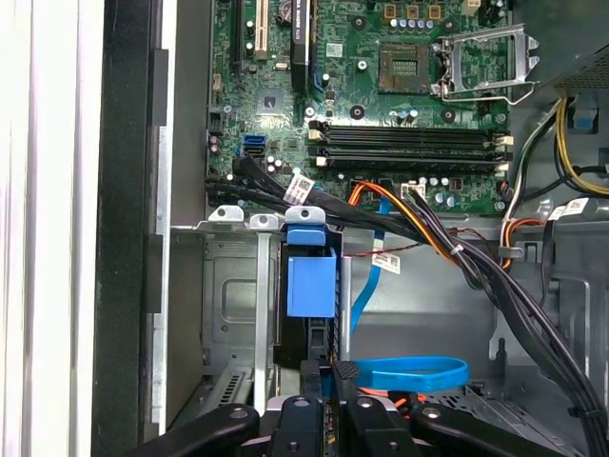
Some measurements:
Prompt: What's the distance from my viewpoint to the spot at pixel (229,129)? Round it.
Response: 31 cm, roughly.

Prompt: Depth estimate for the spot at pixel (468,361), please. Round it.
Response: The spot at pixel (468,361) sits about 32 cm away.

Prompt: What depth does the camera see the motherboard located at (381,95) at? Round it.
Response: 31 cm, roughly.

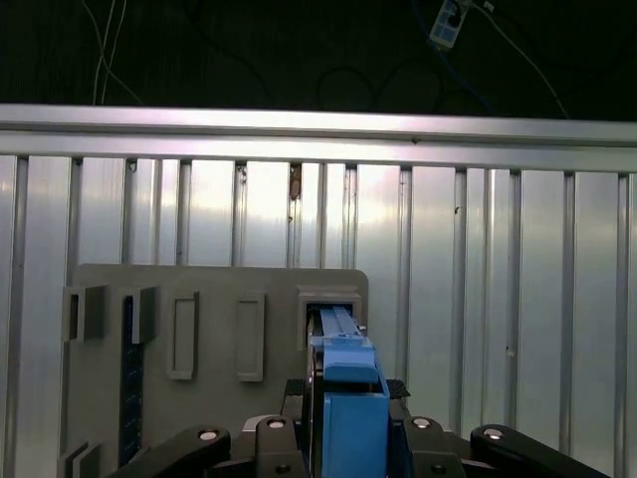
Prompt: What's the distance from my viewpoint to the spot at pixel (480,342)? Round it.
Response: 28 cm, roughly.

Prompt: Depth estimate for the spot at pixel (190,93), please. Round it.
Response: The spot at pixel (190,93) sits about 112 cm away.

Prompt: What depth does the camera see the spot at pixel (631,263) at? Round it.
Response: 28 cm, roughly.

